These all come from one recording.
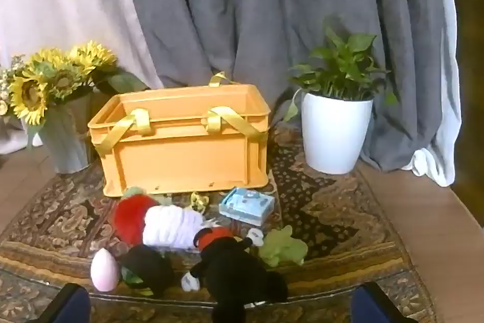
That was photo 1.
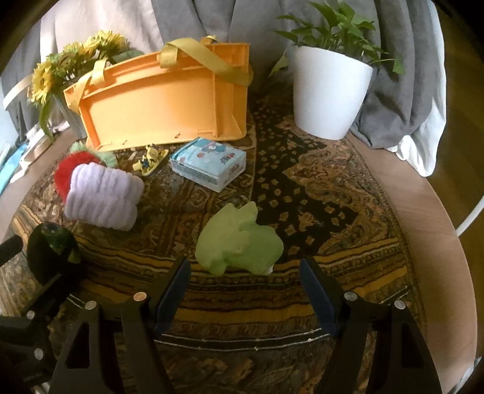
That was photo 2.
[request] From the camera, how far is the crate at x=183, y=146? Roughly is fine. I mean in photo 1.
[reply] 513 mm.
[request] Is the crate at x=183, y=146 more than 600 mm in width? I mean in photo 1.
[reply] No.
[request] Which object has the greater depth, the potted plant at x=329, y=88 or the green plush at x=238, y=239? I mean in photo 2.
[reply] The potted plant.
